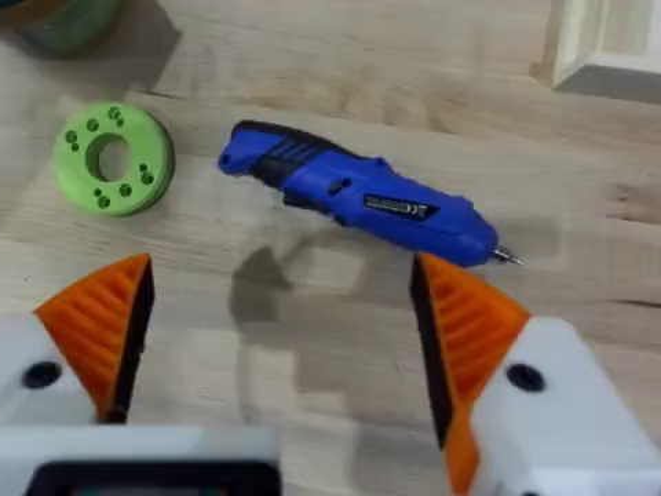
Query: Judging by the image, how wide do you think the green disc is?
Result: 91 millimetres
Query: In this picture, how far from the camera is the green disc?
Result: 386 millimetres
